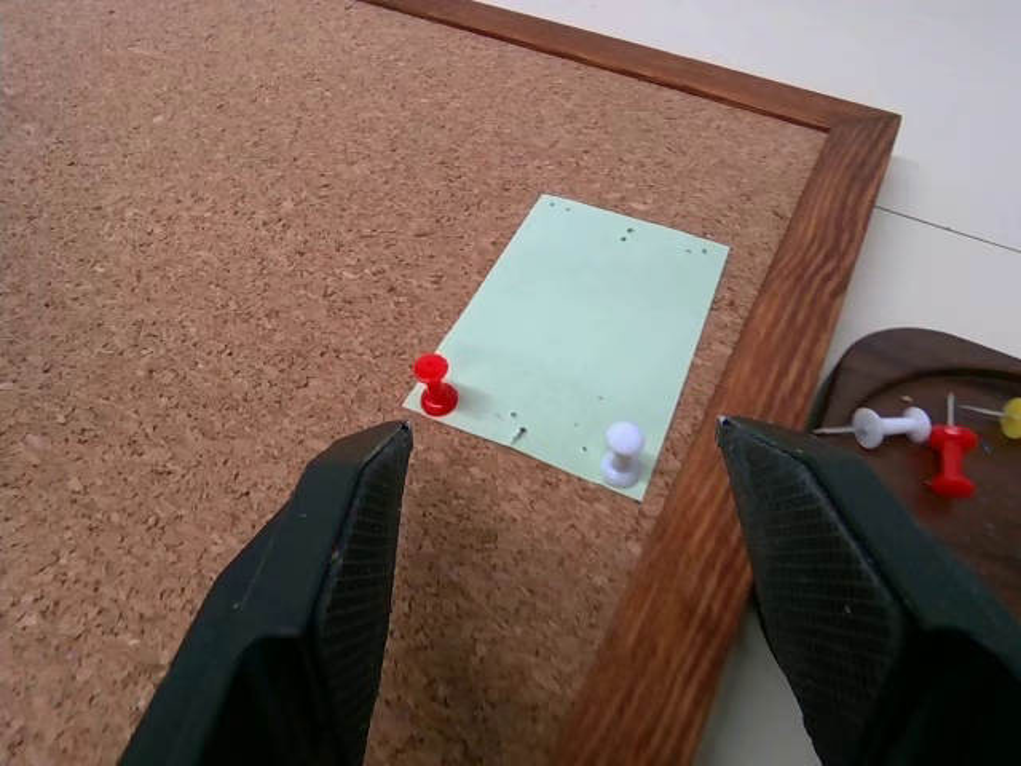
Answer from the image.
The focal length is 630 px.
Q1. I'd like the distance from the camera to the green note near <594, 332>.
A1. Maybe 138 millimetres.

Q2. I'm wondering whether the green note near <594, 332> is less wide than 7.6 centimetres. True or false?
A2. true

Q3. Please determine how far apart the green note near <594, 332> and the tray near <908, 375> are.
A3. Close to 67 millimetres.

